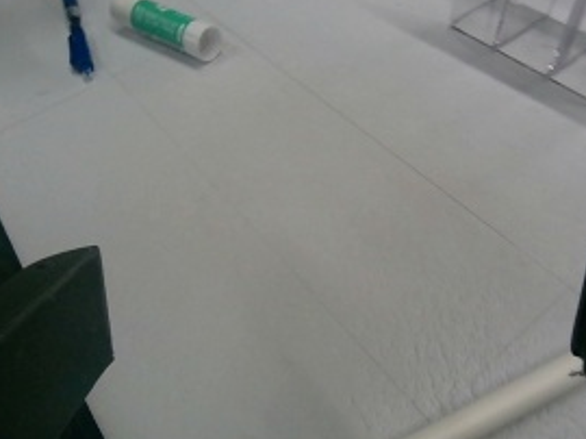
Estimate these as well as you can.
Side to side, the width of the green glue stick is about 2.4 centimeters.
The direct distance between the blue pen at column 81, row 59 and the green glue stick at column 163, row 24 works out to 6.5 centimeters.
